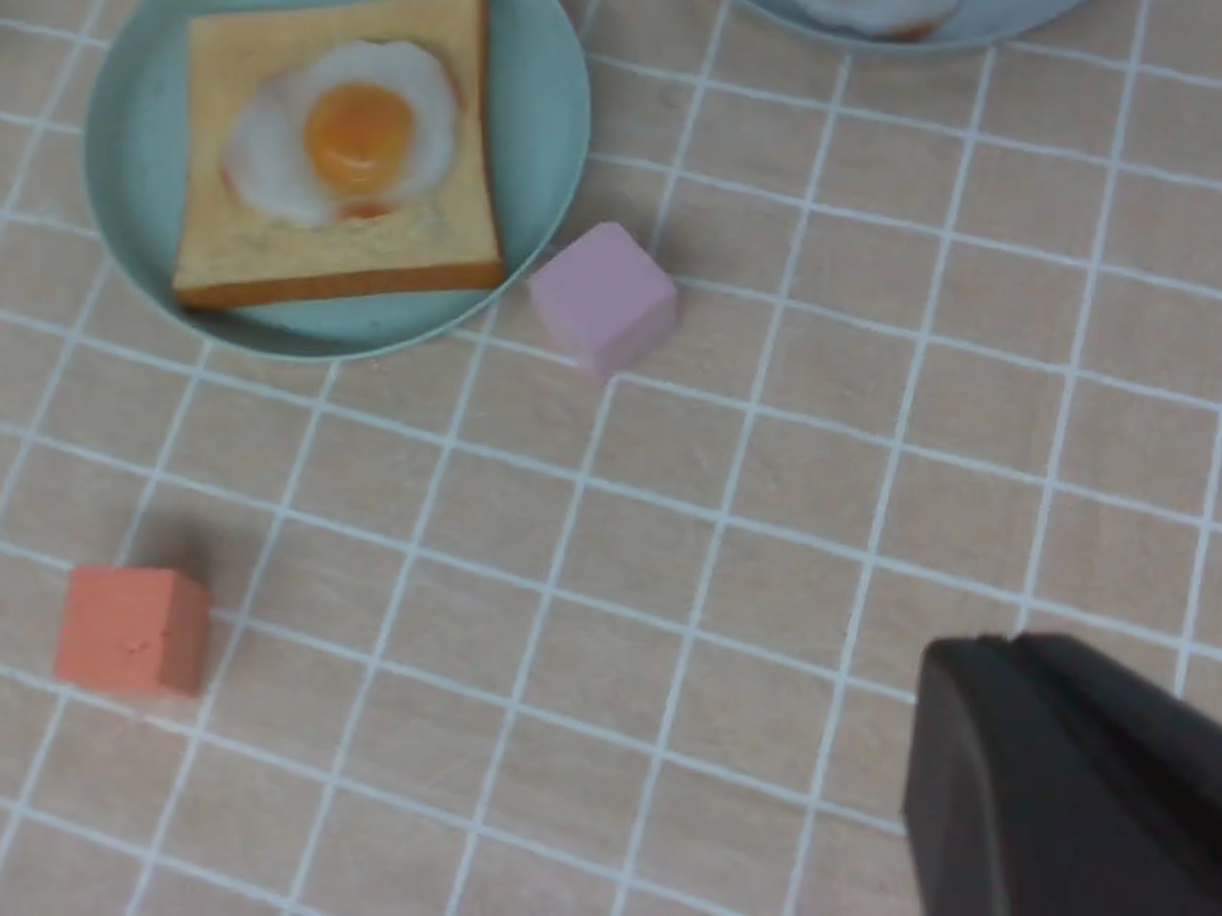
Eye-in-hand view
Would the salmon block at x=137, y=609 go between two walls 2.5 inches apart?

yes

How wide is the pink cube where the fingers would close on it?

1.6 inches

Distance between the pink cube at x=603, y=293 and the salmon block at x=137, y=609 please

7.0 inches

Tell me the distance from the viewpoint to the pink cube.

16.6 inches

